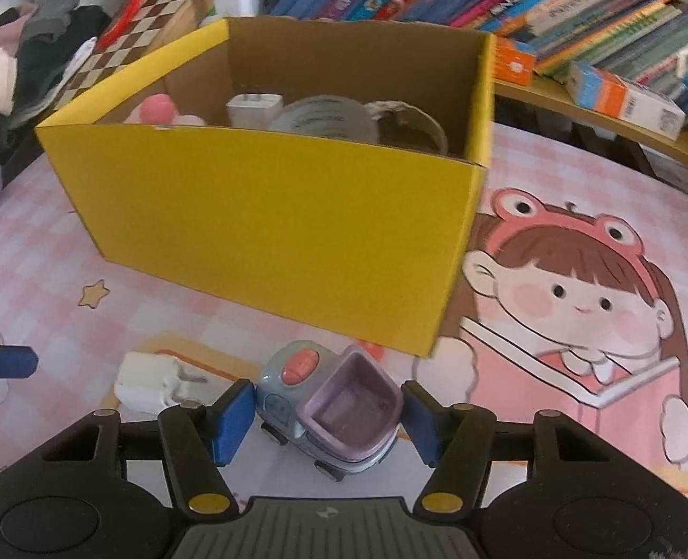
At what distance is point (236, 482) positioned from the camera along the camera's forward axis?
0.16 meters

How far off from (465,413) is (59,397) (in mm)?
226

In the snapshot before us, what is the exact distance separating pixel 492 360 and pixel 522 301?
0.05 m

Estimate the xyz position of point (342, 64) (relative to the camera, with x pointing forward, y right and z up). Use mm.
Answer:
(302, 0, 183)

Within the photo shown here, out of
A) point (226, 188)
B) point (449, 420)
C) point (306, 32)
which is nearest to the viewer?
point (449, 420)

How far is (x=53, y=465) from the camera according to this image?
52mm

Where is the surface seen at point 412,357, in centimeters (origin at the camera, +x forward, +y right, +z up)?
(20.5, 3.7, -4.1)

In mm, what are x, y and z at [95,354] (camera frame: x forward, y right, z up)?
(206, -153, -45)

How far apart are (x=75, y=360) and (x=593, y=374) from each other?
314 millimetres

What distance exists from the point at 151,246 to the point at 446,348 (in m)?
0.18

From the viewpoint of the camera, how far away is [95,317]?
0.736 ft

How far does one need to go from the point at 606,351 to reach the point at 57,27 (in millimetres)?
740

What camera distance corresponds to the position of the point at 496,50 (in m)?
0.35

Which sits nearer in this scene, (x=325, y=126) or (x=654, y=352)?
(x=654, y=352)

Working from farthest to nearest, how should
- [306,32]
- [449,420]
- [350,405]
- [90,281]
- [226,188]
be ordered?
[306,32] → [90,281] → [226,188] → [350,405] → [449,420]

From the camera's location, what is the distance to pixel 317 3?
0.43 m

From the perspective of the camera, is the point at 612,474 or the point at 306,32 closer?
the point at 612,474

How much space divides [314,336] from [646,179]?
39.4 cm

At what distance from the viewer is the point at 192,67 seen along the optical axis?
282 millimetres

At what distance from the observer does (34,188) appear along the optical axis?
0.34m

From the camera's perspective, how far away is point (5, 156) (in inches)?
13.82

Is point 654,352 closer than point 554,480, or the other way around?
point 554,480

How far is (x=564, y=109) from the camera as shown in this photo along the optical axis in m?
0.36
